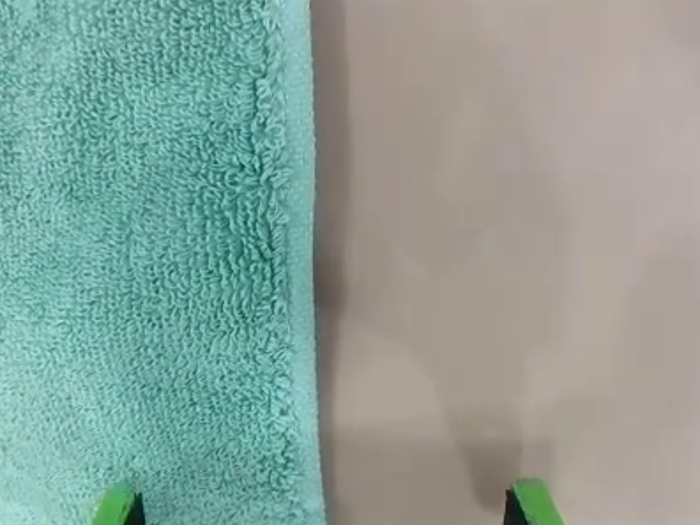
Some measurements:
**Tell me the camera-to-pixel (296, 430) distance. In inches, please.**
Approx. 5.5 inches

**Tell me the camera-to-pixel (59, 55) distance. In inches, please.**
Approx. 4.6 inches

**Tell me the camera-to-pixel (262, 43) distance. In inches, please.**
Approx. 4.7 inches

